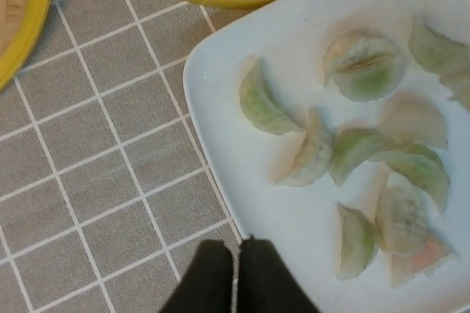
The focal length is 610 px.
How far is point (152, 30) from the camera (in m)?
0.440
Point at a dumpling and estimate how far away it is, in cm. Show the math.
Pixel: (258, 103)
Edges: (246, 74), (280, 134)
Apparent size = √((280 − 246)² + (134 − 74)²) = 69 px
Real size ≈ 4.7 cm
Distance = focal length × real size / apparent size = 610 × 4.7 / 69 = 41.6 cm
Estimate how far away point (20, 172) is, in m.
0.417
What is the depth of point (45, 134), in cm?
42.3
